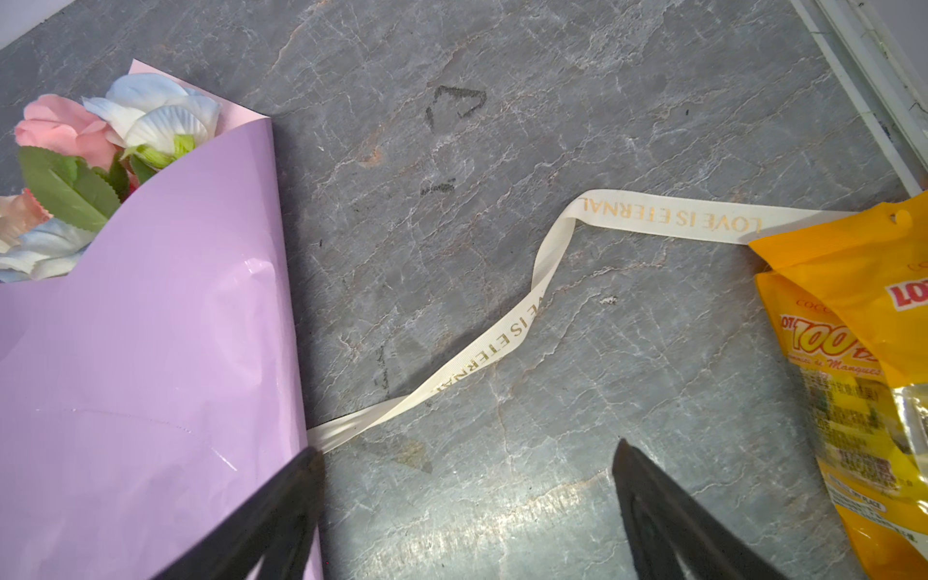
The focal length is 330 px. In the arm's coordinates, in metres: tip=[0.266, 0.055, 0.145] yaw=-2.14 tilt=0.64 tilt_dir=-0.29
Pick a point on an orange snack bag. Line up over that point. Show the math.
Orange snack bag: at (853, 352)
Going straight down, the gripper lands at: (503, 386)
Gap right in the image ≈ 0.169 m
Gap up in the image ≈ 0.026 m
Image right, in the arm's axes = (cos(yaw), sin(yaw)) = (cos(-2.14), sin(-2.14)) = (-0.539, -0.842)
Image up, in the arm's axes = (-sin(yaw), cos(yaw)) = (0.842, -0.539)
Move = gap right * image right + gap up * image up = 0.169 * (-0.539, -0.842) + 0.026 * (0.842, -0.539) = (-0.069, -0.156) m
Goal = tip + move = (0.266, 0.055) + (-0.069, -0.156) = (0.197, -0.101) m
Length of the move = sqrt((-0.069)^2 + (-0.156)^2) = 0.171 m
Lined up before the move (within 0.02 m)? 0.171 >= 0.02, so no
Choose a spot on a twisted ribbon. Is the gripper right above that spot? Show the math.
Twisted ribbon: at (501, 346)
Going straight down, the gripper lands at: (503, 386)
Gap right in the image ≈ 0.000 m
Gap up in the image ≈ 0.026 m
Image right, in the arm's axes = (cos(yaw), sin(yaw)) = (cos(-2.14), sin(-2.14)) = (-0.539, -0.842)
Image up, in the arm's axes = (-sin(yaw), cos(yaw)) = (0.842, -0.539)
Move = gap right * image right + gap up * image up = 0.000 * (-0.539, -0.842) + 0.026 * (0.842, -0.539) = (0.022, -0.014) m
Goal = tip + move = (0.266, 0.055) + (0.022, -0.014) = (0.288, 0.041) m
Length of the move = sqrt(0.022^2 + (-0.014)^2) = 0.026 m
Lined up (within 0.02 m)? 0.026 >= 0.02, so no
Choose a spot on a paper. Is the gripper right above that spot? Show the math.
Paper: at (150, 326)
Going straight down, the gripper lands at: (503, 386)
Gap right in the image ≈ -0.242 m
Gap up in the image ≈ 0.039 m
Image right, in the arm's axes = (cos(yaw), sin(yaw)) = (cos(-2.14), sin(-2.14)) = (-0.539, -0.842)
Image up, in the arm's axes = (-sin(yaw), cos(yaw)) = (0.842, -0.539)
Move = gap right * image right + gap up * image up = -0.242 * (-0.539, -0.842) + 0.039 * (0.842, -0.539) = (0.163, 0.183) m
Goal = tip + move = (0.266, 0.055) + (0.163, 0.183) = (0.429, 0.238) m
Length of the move = sqrt(0.163^2 + 0.183^2) = 0.245 m
Lined up (within 0.02 m)? 0.245 >= 0.02, so no
